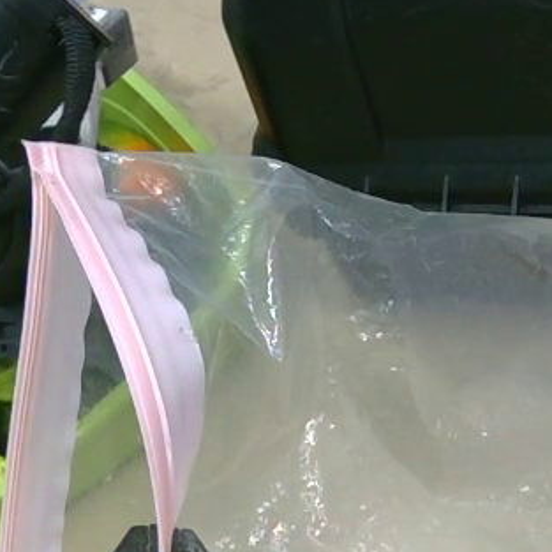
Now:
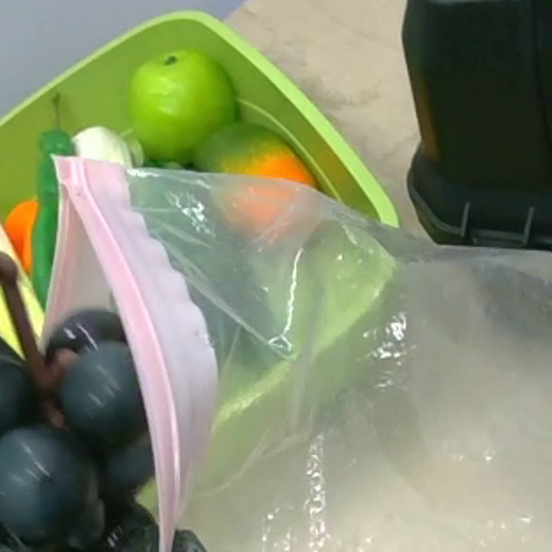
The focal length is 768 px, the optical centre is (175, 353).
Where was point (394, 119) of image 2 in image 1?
[244, 101]
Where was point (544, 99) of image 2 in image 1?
[361, 70]
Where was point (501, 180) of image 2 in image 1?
[335, 153]
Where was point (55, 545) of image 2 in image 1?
moved
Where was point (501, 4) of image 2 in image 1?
out of view
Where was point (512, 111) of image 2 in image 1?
[334, 85]
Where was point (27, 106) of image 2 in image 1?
out of view
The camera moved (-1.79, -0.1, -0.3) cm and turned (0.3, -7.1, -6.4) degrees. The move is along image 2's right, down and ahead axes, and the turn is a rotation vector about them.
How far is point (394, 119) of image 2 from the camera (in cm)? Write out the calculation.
Match in image 1: (244, 101)
Lens distortion: small
Corrected for the turn = (244, 101) rotated by (-0.3, 7.1, 6.4) degrees = (369, 115)
Shift in x = 369 - 394 = -25 px
Pixels from centre = 369 - 175 = 194 px
Depth = (focal length * move right - pixels from centre * move ahead) / shift = (768 * (-1.79) - 194 * (-0.3)) / (-25) = (-1374.72 - (-58.2)) / (-25) = -1316.52 / (-25) = 52.7 cm
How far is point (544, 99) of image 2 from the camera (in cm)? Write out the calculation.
Match in image 1: (361, 70)
Lens distortion: small
Corrected for the turn = (361, 70) rotated by (-0.3, 7.1, 6.4) degrees = (497, 92)
Shift in x = 497 - 544 = -47 px
Pixels from centre = 497 - 175 = 322 px
Depth = (focal length * move right - pixels from centre * move ahead) / shift = (768 * (-1.79) - 322 * (-0.3)) / (-47) = (-1374.72 - (-96.6)) / (-47) = -1278.12 / (-47) = 27.2 cm
